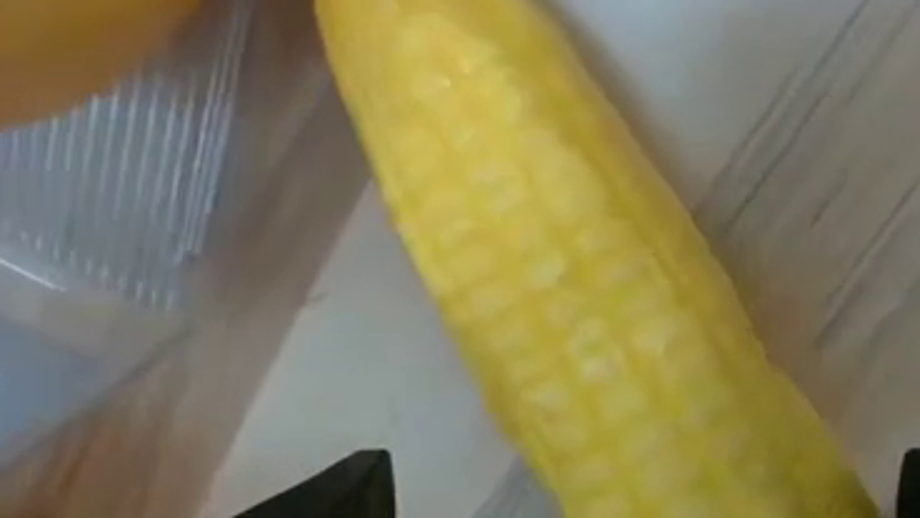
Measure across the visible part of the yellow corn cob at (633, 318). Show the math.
True size ≈ 3.5 cm
Endpoints: (487, 403), (723, 267)
Size in the image = √((723 − 487)² + (403 − 267)²) = 272 px
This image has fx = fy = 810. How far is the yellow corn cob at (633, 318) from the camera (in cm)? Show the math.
Distance from the camera = focal length × true size / size in the image = 810 × 3.5 / 272 = 10.4 cm
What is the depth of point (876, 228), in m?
0.116
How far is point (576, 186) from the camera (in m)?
0.094
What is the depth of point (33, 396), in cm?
15.7
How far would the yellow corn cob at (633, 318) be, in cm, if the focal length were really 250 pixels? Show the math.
Distance from the camera = focal length × true size / size in the image = 250 × 3.5 / 272 = 3.2 cm
